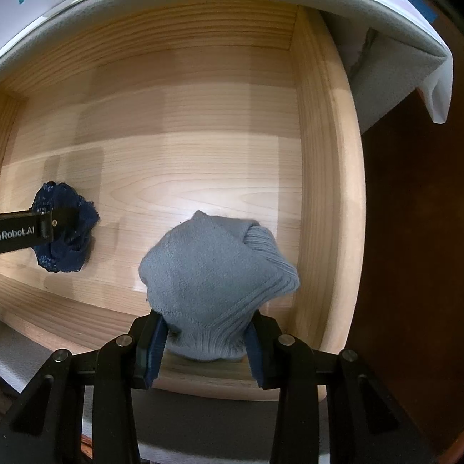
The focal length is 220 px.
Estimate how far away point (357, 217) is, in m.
0.086
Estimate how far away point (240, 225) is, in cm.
9.4
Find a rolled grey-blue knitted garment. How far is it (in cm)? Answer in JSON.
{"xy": [216, 275], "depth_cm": 8.9}
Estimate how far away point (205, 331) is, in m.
0.095
